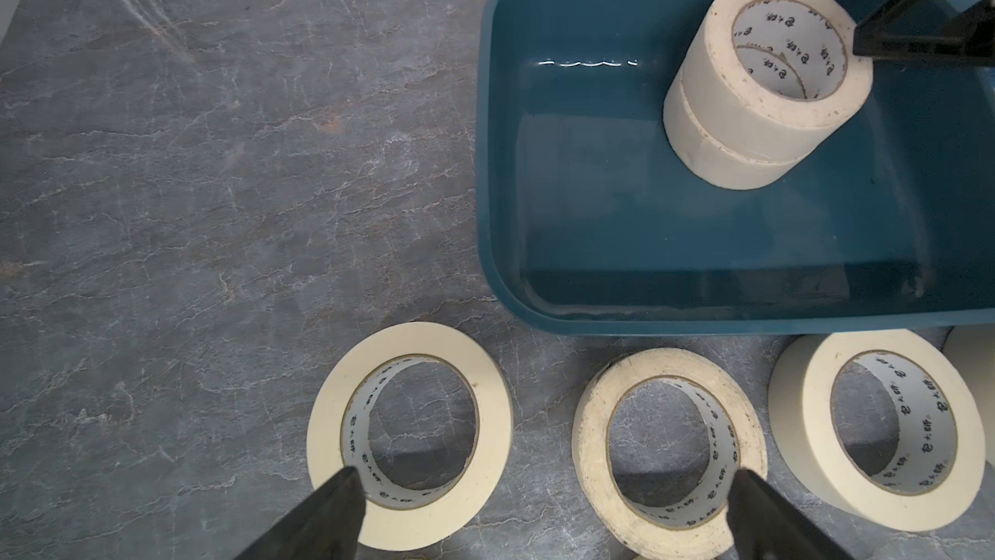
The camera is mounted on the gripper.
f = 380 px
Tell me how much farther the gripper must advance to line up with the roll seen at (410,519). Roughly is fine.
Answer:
6 centimeters
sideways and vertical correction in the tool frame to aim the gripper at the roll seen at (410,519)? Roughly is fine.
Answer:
left by 7 centimeters, down by 12 centimeters
